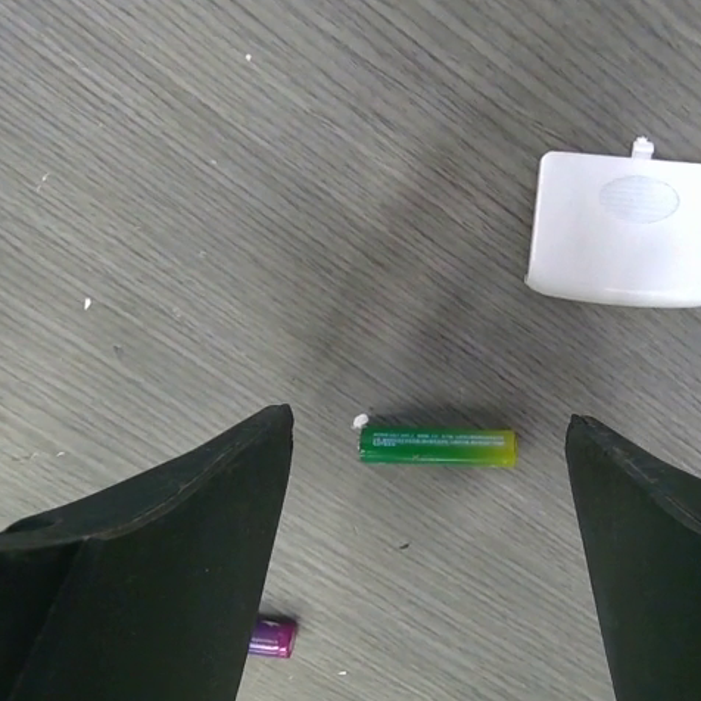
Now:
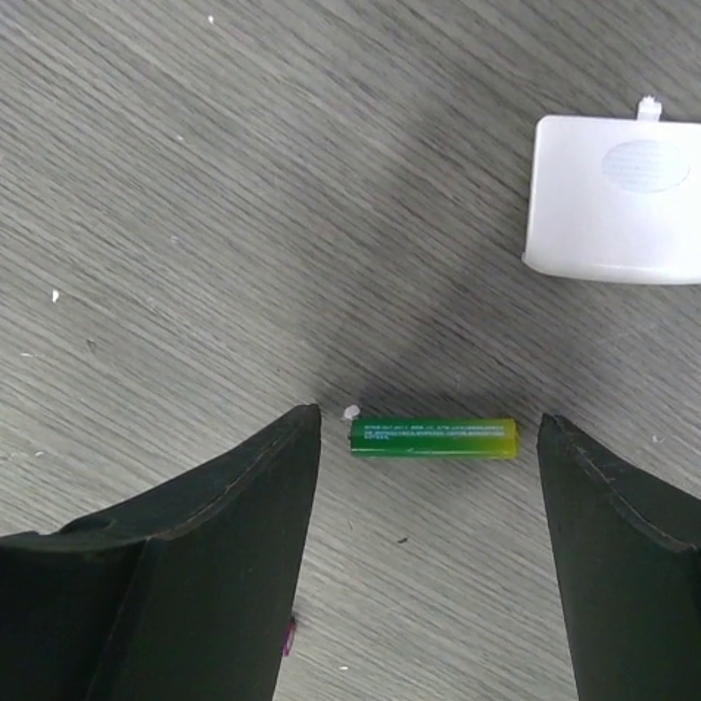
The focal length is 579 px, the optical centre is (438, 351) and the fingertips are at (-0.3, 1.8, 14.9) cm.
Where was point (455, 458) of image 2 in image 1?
[456, 466]
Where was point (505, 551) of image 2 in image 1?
[502, 559]
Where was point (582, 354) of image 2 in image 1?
[578, 370]
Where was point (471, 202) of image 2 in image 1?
[479, 227]
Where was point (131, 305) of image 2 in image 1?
[158, 314]
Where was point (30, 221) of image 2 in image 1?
[69, 234]
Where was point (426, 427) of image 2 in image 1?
[431, 436]
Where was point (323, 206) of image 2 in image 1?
[342, 228]
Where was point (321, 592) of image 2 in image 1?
[324, 596]
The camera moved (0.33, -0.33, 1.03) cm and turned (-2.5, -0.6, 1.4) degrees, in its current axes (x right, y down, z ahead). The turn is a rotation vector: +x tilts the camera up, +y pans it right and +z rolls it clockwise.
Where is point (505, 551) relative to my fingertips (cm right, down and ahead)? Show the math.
In image 1: (502, 559)
Lens distortion: small
Without the rotation = (502, 559) rotated by (2.5, 0.6, -1.4) degrees = (512, 529)
Disparity in y = 529 − 551 = -22 px
Pixels from centre = 529 − 351 = 178 px
Depth = (focal length × move down − pixels from centre × move ahead) ÷ disparity = (579 × (-0.33) − 178 × 1.03) ÷ (-22) = (-191.07 − 183.34) ÷ (-22) = -374.41 ÷ (-22) = 17.0 cm
Right of the camera = (x − centre x) × depth ÷ focal length = (505 − 438) × 17.0 ÷ 579 = 2.0 cm
Down from the camera = (y − centre y) × depth ÷ focal length = (551 − 351) × 17.0 ÷ 579 = 5.9 cm
From the fingertips = (right, down, depth) − fingertips = (2.0, 5.9, 17.0) − (-0.3, 1.8, 14.9) = (2.3, 4.1, 2.1) cm
Between the fingers? no
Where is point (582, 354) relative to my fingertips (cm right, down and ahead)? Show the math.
In image 1: (578, 370)
Lens distortion: small
Without the rotation = (578, 370) rotated by (2.5, 0.6, -1.4) degrees = (584, 341)
Disparity in y = 341 − 354 = -13 px
Pixels from centre = 341 − 351 = -10 px
Depth = (focal length × move down − pixels from centre × move ahead) ÷ disparity = (579 × (-0.33) − (-10) × 1.03) ÷ (-13) = (-191.07 − (-10.3)) ÷ (-13) = -180.77 ÷ (-13) = 13.9 cm
Right of the camera = (x − centre x) × depth ÷ focal length = (582 − 438) × 13.9 ÷ 579 = 3.5 cm
Down from the camera = (y − centre y) × depth ÷ focal length = (354 − 351) × 13.9 ÷ 579 = 0.1 cm
From the fingertips = (right, down, depth) − fingertips = (3.5, 0.1, 13.9) − (-0.3, 1.8, 14.9) = (3.8, -1.7, -1.0) cm
Between the fingers? no
